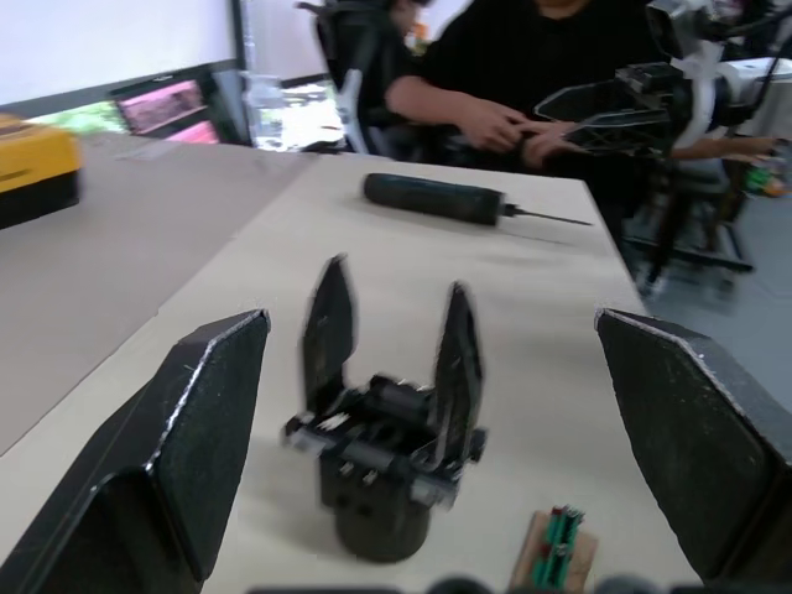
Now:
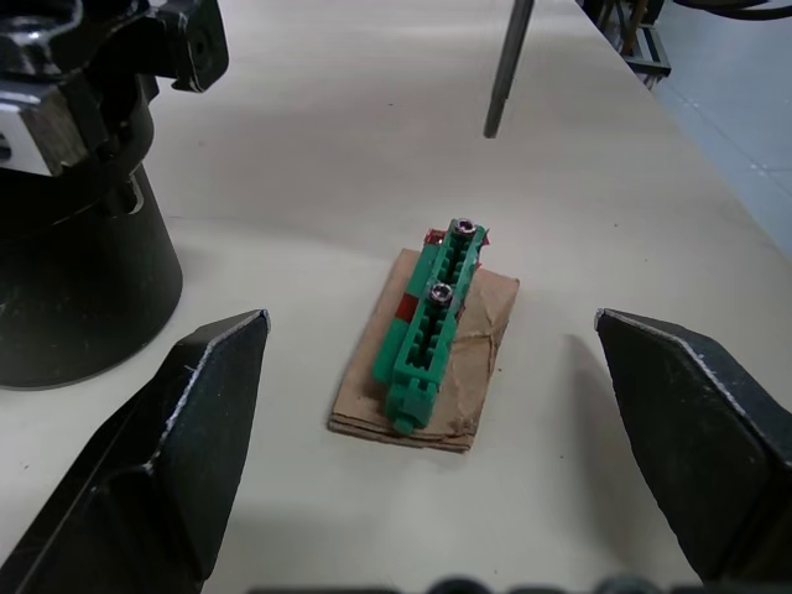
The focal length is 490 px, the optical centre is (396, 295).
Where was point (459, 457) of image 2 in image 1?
out of view
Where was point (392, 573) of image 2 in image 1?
out of view
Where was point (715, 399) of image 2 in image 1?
on the gripper
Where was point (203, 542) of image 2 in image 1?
on the gripper
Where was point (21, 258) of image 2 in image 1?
[408, 521]
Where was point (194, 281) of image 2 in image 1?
[438, 517]
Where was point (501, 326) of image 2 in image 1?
[588, 566]
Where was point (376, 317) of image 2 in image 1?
[527, 552]
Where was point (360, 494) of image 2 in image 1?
out of view
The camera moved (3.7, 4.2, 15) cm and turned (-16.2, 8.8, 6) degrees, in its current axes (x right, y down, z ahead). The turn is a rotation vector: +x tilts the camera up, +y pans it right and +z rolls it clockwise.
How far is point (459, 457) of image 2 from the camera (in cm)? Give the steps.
Match in image 1: out of view, so can't triangulate
Estimated depth ≈ 8.9 cm
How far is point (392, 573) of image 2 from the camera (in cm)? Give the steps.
Match in image 1: out of view, so can't triangulate
Estimated depth ≈ 7.5 cm
